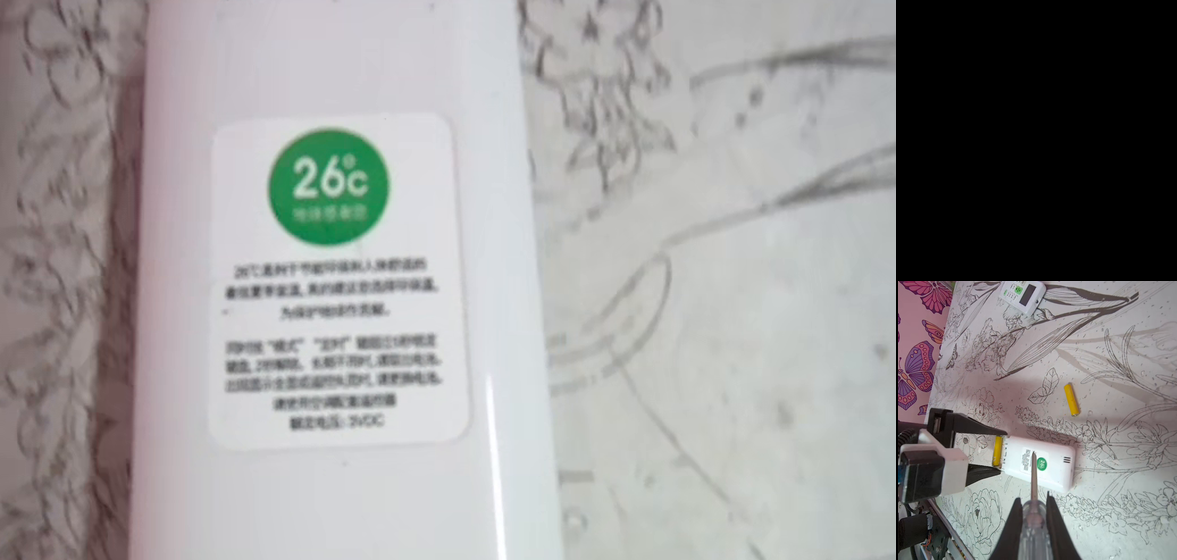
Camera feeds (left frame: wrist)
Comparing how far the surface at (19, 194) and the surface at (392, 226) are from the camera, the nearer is the surface at (392, 226).
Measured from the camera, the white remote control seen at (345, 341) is 9.5 centimeters away.
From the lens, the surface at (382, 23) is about 11.2 centimeters away.
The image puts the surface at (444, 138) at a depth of 10.6 centimeters.
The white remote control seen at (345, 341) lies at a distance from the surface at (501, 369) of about 2.0 centimeters.
